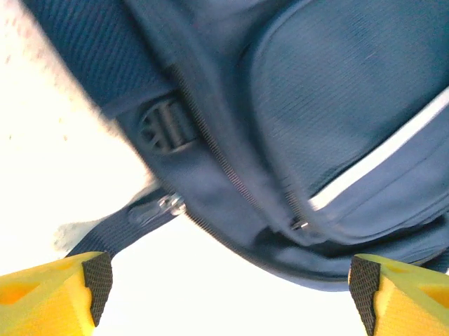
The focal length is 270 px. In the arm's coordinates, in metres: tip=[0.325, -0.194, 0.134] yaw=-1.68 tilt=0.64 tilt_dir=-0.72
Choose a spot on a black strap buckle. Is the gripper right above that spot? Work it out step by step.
Black strap buckle: at (165, 126)
Where the gripper would land: (168, 221)
Gap right in the picture ≈ -0.010 m
Gap up in the picture ≈ 0.061 m
Picture right, in the arm's axes = (cos(yaw), sin(yaw)) = (cos(-1.68), sin(-1.68)) = (-0.109, -0.994)
Picture up, in the arm's axes = (-sin(yaw), cos(yaw)) = (0.994, -0.109)
Move = gap right × picture right + gap up × picture up = -0.010 × (-0.109, -0.994) + 0.061 × (0.994, -0.109) = (0.062, 0.003) m
Target = tip + move = (0.325, -0.194) + (0.062, 0.003) = (0.387, -0.191) m
Length of the move = √(0.062² + 0.003²) = 0.062 m
Lined up (within 0.02 m)? 0.062 ≥ 0.02, so no
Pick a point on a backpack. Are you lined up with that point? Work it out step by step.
Backpack: at (337, 119)
Where the gripper would land: (168, 221)
Gap right in the picture ≈ 0.089 m
Gap up in the picture ≈ 0.067 m
Picture right, in the arm's axes = (cos(yaw), sin(yaw)) = (cos(-1.68), sin(-1.68)) = (-0.109, -0.994)
Picture up, in the arm's axes = (-sin(yaw), cos(yaw)) = (0.994, -0.109)
Move = gap right × picture right + gap up × picture up = 0.089 × (-0.109, -0.994) + 0.067 × (0.994, -0.109) = (0.057, -0.096) m
Target = tip + move = (0.325, -0.194) + (0.057, -0.096) = (0.382, -0.290) m
Length of the move = √(0.057² + (-0.096)²) = 0.112 m
Lined up (within 0.02 m)? 0.112 ≥ 0.02, so no
